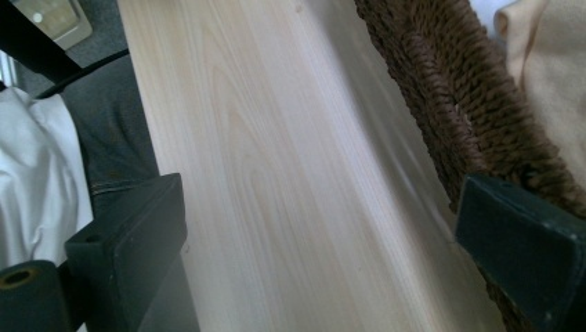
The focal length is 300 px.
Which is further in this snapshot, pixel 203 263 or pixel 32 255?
pixel 32 255

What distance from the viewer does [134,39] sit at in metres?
0.268

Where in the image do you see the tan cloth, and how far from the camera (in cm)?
(553, 76), 16.0 cm

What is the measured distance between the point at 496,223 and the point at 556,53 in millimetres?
136

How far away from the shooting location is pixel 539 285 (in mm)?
66

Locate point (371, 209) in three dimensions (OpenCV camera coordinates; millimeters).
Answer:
(52, 29, 199)

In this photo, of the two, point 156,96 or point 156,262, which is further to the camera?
point 156,96

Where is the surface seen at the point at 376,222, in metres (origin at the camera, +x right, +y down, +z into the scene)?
(0.055, 0.037, 0.197)

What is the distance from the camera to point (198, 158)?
233mm

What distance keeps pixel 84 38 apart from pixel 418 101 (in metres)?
1.349

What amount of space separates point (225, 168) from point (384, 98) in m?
0.126

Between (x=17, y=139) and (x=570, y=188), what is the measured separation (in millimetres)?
401

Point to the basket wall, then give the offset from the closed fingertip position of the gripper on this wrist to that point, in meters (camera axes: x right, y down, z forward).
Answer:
(442, 90), offset (0.063, -0.042, 0.031)

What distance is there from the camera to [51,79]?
51.1 centimetres

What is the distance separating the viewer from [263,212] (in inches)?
8.44

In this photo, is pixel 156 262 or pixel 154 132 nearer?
pixel 156 262

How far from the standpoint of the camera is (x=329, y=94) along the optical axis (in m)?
0.221

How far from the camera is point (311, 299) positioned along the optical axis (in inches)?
7.72

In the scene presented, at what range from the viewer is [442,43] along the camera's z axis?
0.117 metres
